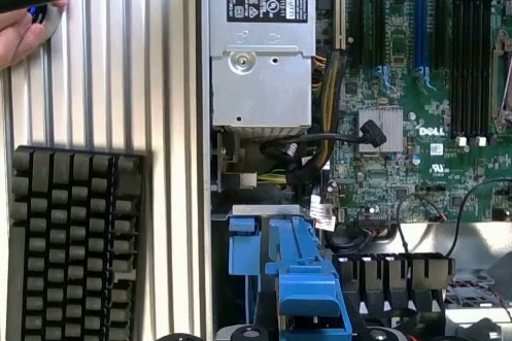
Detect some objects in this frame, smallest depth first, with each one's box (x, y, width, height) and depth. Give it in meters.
1. blue plastic bracket: [229, 217, 33, 59]; 0.272 m
2. black cable connector: [361, 120, 26, 28]; 0.350 m

